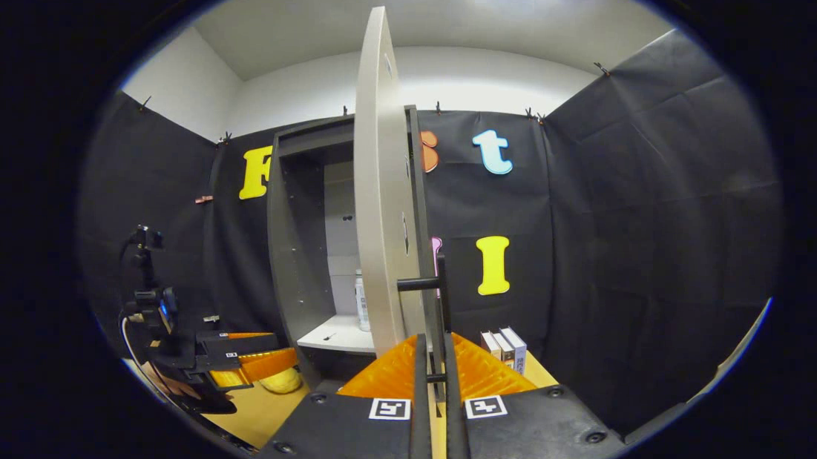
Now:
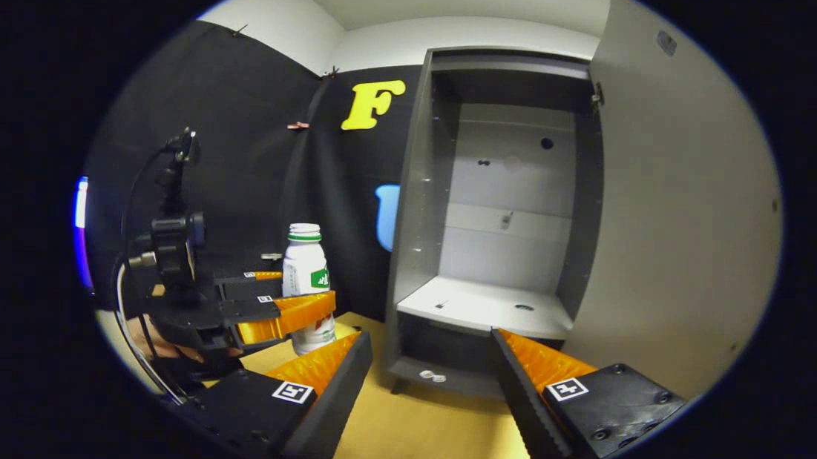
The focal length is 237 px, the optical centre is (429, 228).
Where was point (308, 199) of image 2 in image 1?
[226, 267]
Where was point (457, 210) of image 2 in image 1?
[334, 261]
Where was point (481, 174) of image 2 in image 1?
[347, 228]
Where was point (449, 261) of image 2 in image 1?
[340, 302]
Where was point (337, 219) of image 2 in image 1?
[252, 282]
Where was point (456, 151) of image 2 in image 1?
[325, 212]
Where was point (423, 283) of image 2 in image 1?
[320, 322]
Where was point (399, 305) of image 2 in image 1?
[299, 342]
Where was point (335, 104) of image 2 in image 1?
[231, 173]
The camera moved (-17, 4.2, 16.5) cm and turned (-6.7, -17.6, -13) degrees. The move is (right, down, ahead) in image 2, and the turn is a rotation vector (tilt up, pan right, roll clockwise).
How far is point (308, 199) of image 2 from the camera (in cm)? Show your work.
Same point in image 1: (226, 267)
Lens distortion: too large to triangulate
Depth ≈ 95.2 cm
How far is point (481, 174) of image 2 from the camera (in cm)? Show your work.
Same point in image 1: (347, 228)
Lens distortion: too large to triangulate
Depth ≈ 64.2 cm
